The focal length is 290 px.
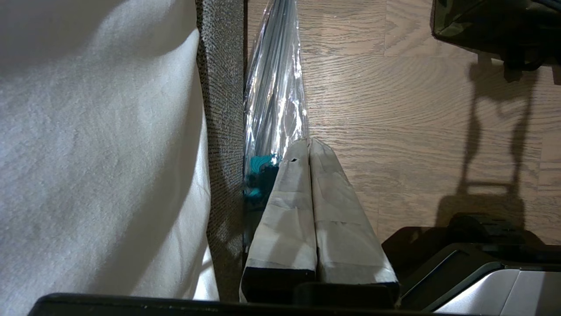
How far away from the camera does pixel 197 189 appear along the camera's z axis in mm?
204

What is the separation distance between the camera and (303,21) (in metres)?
0.535

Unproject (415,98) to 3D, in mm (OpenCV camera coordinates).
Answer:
(257, -121, 538)

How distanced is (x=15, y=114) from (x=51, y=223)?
3.3 cm

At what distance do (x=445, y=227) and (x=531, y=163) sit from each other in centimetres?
20.3

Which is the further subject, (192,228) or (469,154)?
(469,154)

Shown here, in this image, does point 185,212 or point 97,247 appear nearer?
point 97,247

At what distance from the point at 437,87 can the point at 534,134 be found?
20.8 cm

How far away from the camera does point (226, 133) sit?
31.4cm

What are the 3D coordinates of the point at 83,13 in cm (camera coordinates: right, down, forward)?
(-7.3, -5.5, 10.3)

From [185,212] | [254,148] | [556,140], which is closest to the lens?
[185,212]

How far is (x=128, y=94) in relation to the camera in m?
0.129

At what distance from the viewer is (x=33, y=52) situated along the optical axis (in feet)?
0.276

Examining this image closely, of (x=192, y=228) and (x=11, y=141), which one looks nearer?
(x=11, y=141)

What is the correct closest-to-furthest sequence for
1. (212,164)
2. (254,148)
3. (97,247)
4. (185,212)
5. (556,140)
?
(97,247) → (185,212) → (212,164) → (254,148) → (556,140)

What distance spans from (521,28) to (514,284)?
0.368 metres

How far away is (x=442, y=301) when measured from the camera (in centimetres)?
31.6

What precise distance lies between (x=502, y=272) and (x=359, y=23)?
45.3 cm

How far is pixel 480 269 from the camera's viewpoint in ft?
1.008

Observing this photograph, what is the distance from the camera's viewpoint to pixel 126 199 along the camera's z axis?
0.118 metres

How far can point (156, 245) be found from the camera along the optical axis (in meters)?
0.153

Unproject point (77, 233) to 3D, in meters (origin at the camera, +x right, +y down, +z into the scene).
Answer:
(-0.067, 0.024, 0.091)

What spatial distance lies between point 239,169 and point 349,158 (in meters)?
0.243
